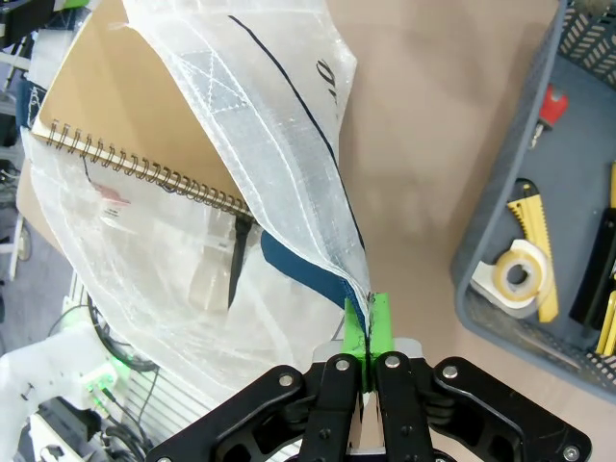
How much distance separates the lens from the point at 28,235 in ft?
6.81

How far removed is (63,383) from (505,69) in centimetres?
84.3

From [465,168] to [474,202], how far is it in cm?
3.5

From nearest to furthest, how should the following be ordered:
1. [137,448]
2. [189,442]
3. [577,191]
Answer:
1. [189,442]
2. [577,191]
3. [137,448]

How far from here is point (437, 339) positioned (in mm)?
325

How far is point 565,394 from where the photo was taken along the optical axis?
28.1 cm

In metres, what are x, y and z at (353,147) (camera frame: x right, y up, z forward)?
(0.052, 0.097, 0.351)

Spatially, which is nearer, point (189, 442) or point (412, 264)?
point (189, 442)

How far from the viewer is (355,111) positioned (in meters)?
0.35

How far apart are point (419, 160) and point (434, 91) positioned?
0.08 meters

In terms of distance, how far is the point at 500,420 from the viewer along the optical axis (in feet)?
0.25

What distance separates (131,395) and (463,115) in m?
0.77

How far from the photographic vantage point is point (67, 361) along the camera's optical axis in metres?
0.56

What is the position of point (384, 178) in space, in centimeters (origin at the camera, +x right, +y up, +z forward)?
(8.2, 6.3, 34.3)

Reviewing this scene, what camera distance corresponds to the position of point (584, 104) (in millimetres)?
262

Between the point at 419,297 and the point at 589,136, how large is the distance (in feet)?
0.83

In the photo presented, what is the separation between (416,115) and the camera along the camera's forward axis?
33.1cm

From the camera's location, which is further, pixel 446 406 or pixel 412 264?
pixel 412 264

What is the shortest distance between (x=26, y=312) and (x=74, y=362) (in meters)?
2.35

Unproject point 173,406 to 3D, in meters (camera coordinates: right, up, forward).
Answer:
(-0.251, -0.321, 0.600)

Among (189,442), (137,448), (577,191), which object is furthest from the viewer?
(137,448)

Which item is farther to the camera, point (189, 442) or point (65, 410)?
point (65, 410)

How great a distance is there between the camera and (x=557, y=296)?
28.3 cm
